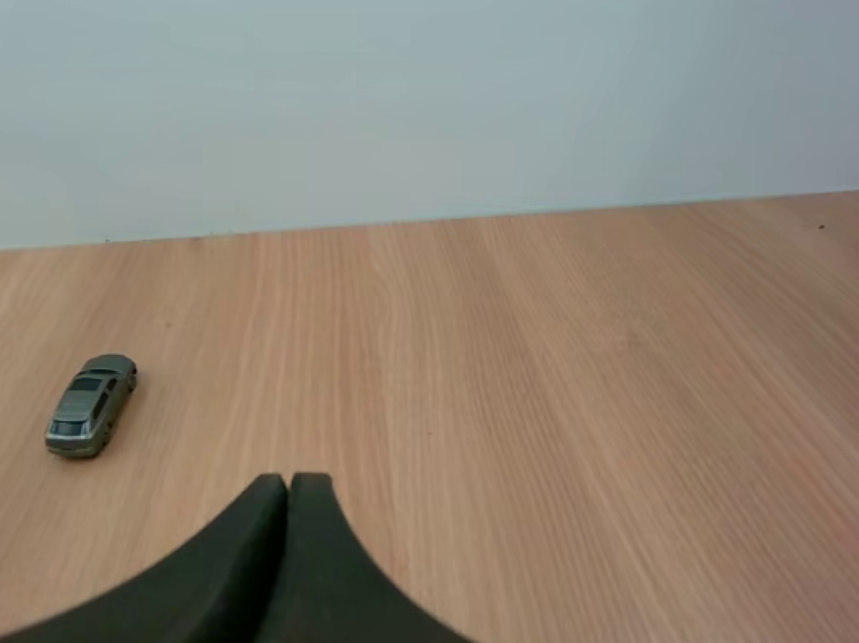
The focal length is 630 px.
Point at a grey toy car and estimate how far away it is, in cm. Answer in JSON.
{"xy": [89, 407], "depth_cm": 29.9}
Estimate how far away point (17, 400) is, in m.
0.34
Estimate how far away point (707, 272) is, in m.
0.40
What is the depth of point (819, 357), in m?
0.33
